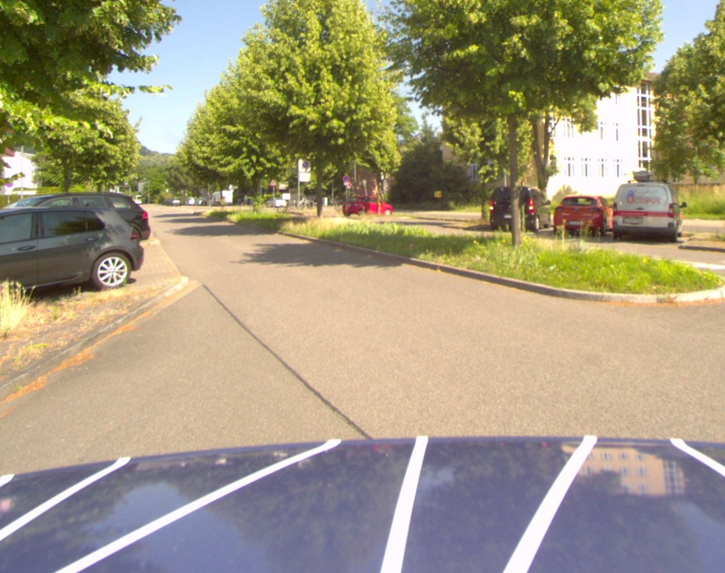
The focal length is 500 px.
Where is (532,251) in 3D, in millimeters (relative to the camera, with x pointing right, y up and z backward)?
(3196, 637, -8982)

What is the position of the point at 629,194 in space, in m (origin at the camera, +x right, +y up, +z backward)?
(7.92, 2.62, -13.61)

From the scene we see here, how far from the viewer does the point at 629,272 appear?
7399mm

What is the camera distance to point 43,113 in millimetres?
6098

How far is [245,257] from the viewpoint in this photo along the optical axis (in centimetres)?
1366

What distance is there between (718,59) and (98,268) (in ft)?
47.0

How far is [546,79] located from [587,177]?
39957 mm

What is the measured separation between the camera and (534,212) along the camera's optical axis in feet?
57.5

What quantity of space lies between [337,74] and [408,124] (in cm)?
4764

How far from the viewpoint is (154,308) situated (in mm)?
7717

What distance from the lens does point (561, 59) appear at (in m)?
7.61

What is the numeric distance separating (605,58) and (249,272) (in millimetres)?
8114

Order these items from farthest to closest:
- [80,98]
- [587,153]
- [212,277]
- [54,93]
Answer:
[587,153] > [212,277] > [54,93] > [80,98]

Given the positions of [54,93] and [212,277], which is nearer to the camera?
[54,93]

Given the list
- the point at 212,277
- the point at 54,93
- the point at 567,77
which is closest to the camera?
the point at 54,93

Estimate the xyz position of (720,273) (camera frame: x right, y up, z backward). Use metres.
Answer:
(6.80, 0.19, -8.80)

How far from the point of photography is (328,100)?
1554 cm

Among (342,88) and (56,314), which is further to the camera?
(342,88)

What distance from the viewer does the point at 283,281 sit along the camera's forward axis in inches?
384

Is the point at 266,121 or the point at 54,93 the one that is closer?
the point at 54,93

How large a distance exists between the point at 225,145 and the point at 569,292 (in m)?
23.5

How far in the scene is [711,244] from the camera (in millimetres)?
12483

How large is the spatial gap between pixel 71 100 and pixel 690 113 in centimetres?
1288
